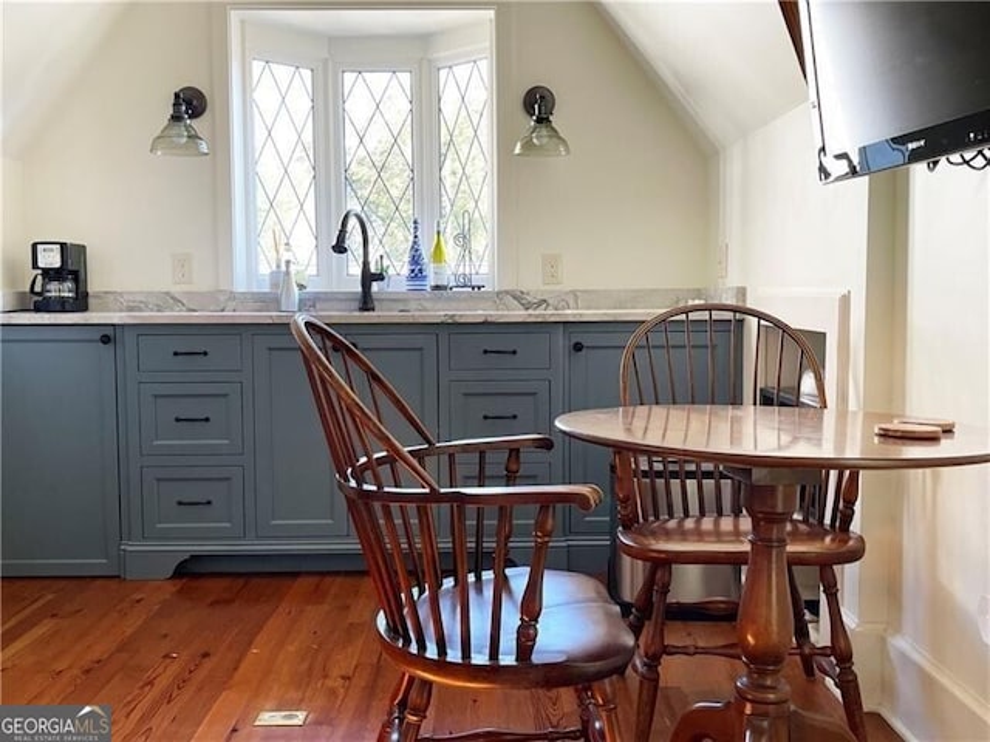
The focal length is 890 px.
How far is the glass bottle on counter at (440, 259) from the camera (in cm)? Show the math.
Edges: (438, 221), (439, 290)
True span: about 27.8 cm
Apparent span = sqrt((439 - 438)^2 + (290 - 221)^2) = 69 px
Distance from the camera = focal length * true span / apparent span = 890 * 27.8 / 69 = 358.6 cm
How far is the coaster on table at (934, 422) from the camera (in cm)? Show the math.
Edges: (896, 420), (955, 427)
True span: about 9.6 cm
Apparent span = sqrt((955 - 896)^2 + (427 - 420)^2) = 59 px
Distance from the camera = focal length * true span / apparent span = 890 * 9.6 / 59 = 144.8 cm
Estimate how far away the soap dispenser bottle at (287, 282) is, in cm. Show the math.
Edges: (288, 258), (288, 312)
True span: about 20.2 cm
Apparent span = 312 - 258 = 54 px
Distance from the camera = focal length * true span / apparent span = 890 * 20.2 / 54 = 332.9 cm
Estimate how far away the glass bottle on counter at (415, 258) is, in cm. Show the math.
Edges: (416, 218), (416, 290)
True span: about 29.1 cm
Apparent span = 290 - 218 = 72 px
Distance from the camera = focal length * true span / apparent span = 890 * 29.1 / 72 = 359.7 cm
